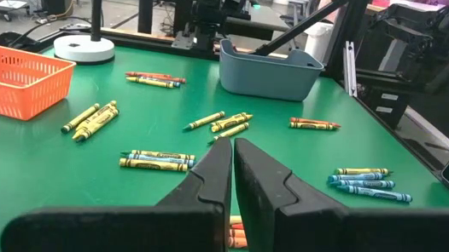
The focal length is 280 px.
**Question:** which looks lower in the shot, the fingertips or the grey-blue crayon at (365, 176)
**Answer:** the grey-blue crayon at (365, 176)

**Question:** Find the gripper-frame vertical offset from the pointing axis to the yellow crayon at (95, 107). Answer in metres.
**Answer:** down: 0.096 m

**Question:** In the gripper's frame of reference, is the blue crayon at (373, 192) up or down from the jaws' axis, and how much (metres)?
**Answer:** down: 0.168 m

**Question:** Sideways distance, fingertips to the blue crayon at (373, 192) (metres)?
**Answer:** right: 0.194 m

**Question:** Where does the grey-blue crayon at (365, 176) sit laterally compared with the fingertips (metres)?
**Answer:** right: 0.199 m

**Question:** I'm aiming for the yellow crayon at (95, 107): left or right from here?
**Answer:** left

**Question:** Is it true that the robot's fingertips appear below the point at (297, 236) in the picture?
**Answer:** no

